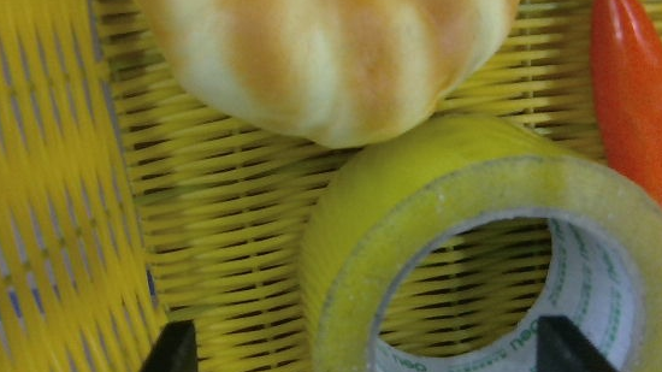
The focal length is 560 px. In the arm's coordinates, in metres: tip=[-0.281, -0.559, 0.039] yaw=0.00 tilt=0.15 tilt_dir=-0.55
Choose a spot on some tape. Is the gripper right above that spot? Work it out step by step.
Tape: at (461, 173)
Spot straight below the gripper: (363, 331)
Gap right in the picture ~ 0.023 m
Gap up in the picture ~ 0.049 m
Picture right, in the arm's axes = (cos(yaw), sin(yaw)) = (cos(0.00), sin(0.00)) = (1.000, 0.000)
Picture up, in the arm's axes = (-sin(yaw), cos(yaw)) = (0.000, 1.000)
Move = gap right * picture right + gap up * picture up = 0.023 * (1.000, 0.000) + 0.049 * (0.000, 1.000) = (0.023, 0.049) m
Target = tip + move = (-0.281, -0.559) + (0.023, 0.049) = (-0.258, -0.510) m
Length of the move = sqrt(0.023**2 + 0.049**2) = 0.054 m
Lined up (within 0.02 m)? 0.054 >= 0.02, so no
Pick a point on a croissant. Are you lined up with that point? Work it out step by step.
Croissant: at (338, 57)
Spot straight below the gripper: (363, 331)
Gap right in the picture ~ -0.007 m
Gap up in the picture ~ 0.079 m
Picture right, in the arm's axes = (cos(yaw), sin(yaw)) = (cos(0.00), sin(0.00)) = (1.000, 0.000)
Picture up, in the arm's axes = (-sin(yaw), cos(yaw)) = (0.000, 1.000)
Move = gap right * picture right + gap up * picture up = -0.007 * (1.000, 0.000) + 0.079 * (0.000, 1.000) = (-0.007, 0.079) m
Target = tip + move = (-0.281, -0.559) + (-0.007, 0.079) = (-0.288, -0.480) m
Length of the move = sqrt((-0.007)**2 + 0.079**2) = 0.079 m
Lined up (within 0.02 m)? 0.079 >= 0.02, so no
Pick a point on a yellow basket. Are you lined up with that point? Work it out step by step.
Yellow basket: at (84, 177)
Spot straight below the gripper: (363, 331)
Gap right in the picture ~ -0.079 m
Gap up in the picture ~ 0.044 m
Picture right, in the arm's axes = (cos(yaw), sin(yaw)) = (cos(0.00), sin(0.00)) = (1.000, 0.000)
Picture up, in the arm's axes = (-sin(yaw), cos(yaw)) = (0.000, 1.000)
Move = gap right * picture right + gap up * picture up = -0.079 * (1.000, 0.000) + 0.044 * (0.000, 1.000) = (-0.079, 0.044) m
Target = tip + move = (-0.281, -0.559) + (-0.079, 0.044) = (-0.360, -0.515) m
Length of the move = sqrt((-0.079)**2 + 0.044**2) = 0.090 m
Lined up (within 0.02 m)? 0.090 >= 0.02, so no
